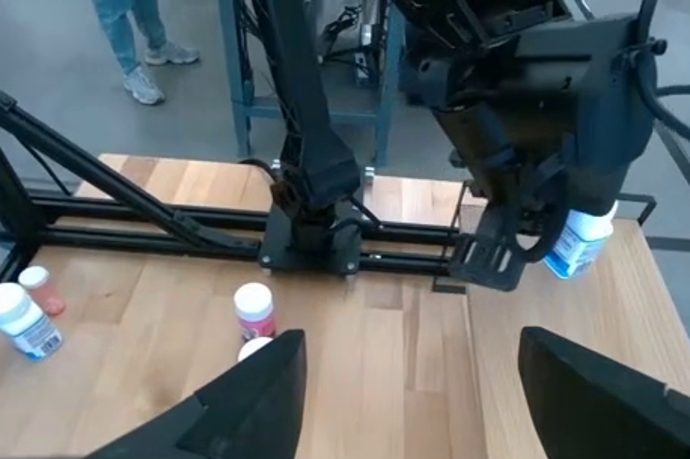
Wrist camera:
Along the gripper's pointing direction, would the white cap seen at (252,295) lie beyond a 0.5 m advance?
no
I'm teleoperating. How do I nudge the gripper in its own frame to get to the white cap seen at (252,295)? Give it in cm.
13.7 cm to the left; 15.0 cm down; 36.6 cm forward
